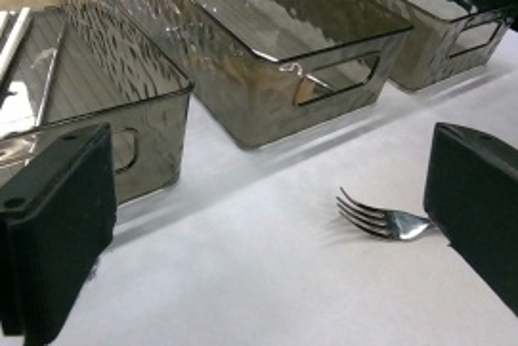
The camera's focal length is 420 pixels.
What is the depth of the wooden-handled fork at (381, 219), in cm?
26.4
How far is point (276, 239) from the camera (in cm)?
24.4
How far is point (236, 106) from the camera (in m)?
0.287
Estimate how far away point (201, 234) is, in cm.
24.0
